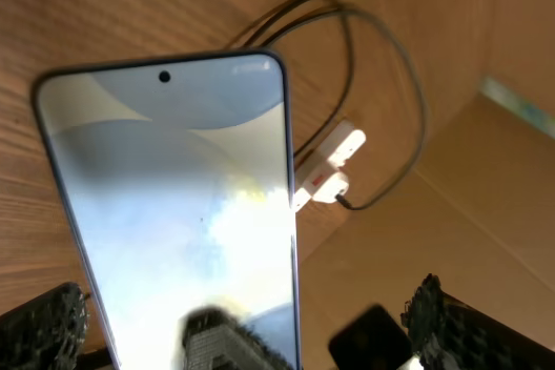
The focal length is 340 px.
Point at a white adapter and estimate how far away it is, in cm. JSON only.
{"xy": [322, 182], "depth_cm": 43.8}
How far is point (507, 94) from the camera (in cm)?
67.1
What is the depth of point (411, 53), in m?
0.436
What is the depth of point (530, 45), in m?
0.499
